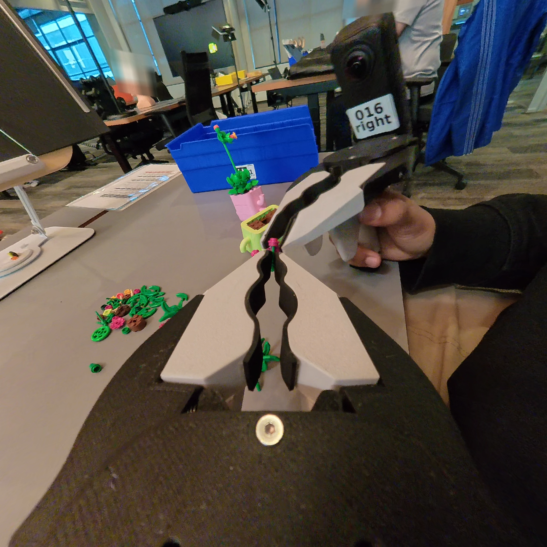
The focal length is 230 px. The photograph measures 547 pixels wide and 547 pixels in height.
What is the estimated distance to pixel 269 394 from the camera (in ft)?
0.60

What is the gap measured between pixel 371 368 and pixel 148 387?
0.06 metres

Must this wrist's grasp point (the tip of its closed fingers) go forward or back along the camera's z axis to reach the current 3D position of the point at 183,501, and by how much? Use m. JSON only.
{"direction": "back", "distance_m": 0.112}

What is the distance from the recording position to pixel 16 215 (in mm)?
2640

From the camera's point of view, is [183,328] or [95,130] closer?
[183,328]

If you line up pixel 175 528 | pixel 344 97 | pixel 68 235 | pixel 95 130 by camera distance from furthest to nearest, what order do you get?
pixel 68 235
pixel 95 130
pixel 344 97
pixel 175 528

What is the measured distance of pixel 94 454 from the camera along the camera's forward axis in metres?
0.05

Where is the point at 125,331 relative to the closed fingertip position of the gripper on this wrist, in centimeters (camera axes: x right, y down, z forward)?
(-15.8, 7.7, 9.3)

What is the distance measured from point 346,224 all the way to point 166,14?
6914 mm

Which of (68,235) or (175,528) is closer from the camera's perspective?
(175,528)

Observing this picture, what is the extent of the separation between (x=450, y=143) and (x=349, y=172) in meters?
1.71

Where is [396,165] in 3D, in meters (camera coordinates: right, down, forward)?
(0.083, -0.073, 0.154)

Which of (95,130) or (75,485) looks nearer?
(75,485)

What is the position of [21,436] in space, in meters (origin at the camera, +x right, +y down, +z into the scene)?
(-0.204, 0.132, 0.186)

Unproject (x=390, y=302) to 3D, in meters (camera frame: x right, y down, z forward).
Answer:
(0.116, 0.029, 0.229)

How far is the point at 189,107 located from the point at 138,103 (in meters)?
0.85

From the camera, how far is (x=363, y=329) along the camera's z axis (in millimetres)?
80

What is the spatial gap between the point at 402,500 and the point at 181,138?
610 mm

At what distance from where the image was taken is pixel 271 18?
4924 mm

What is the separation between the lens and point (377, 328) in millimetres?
80

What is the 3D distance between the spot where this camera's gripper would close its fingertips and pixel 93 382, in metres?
0.21

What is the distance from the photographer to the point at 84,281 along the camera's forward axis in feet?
1.09

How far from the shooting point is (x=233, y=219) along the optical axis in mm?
400

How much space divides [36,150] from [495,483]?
1.947 ft

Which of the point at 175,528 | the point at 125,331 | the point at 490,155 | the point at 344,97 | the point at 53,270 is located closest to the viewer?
the point at 175,528

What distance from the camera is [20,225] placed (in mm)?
2390

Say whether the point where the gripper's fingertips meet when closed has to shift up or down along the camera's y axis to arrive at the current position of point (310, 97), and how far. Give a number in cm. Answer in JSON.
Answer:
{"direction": "up", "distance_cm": 110.1}
